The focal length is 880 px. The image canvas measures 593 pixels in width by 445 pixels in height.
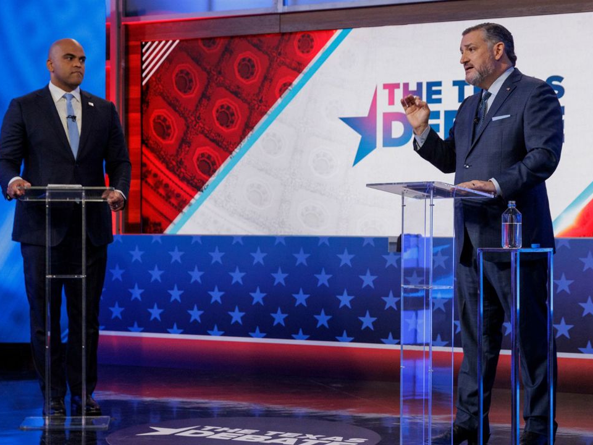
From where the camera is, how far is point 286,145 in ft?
21.4

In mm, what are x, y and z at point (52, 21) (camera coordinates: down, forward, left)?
(-1332, 5863, 1624)

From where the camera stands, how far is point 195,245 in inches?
232

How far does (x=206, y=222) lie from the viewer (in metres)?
6.72

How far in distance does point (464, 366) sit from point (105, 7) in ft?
14.2

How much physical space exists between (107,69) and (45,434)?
3.82 meters

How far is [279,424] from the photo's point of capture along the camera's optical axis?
3.95 metres

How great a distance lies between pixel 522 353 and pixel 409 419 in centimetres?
51

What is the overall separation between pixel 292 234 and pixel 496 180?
3.31m

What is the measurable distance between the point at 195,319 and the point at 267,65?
200 centimetres

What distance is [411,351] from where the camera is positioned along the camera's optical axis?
283 cm

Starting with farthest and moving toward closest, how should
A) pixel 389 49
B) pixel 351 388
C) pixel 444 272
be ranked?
1. pixel 389 49
2. pixel 351 388
3. pixel 444 272

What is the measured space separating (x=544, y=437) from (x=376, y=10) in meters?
3.94

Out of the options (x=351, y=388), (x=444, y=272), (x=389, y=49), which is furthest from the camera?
(x=389, y=49)

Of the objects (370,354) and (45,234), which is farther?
(370,354)

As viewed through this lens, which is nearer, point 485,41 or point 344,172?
point 485,41

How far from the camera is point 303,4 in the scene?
6.50 meters

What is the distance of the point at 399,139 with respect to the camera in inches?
245

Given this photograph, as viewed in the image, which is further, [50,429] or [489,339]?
[50,429]

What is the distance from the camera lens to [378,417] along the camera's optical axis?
13.7 ft

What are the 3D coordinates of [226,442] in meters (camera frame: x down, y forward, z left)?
(0.88, 3.52, 0.28)

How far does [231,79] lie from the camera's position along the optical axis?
6661mm

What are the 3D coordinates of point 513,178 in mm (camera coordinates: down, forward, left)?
(-150, 2998, -733)
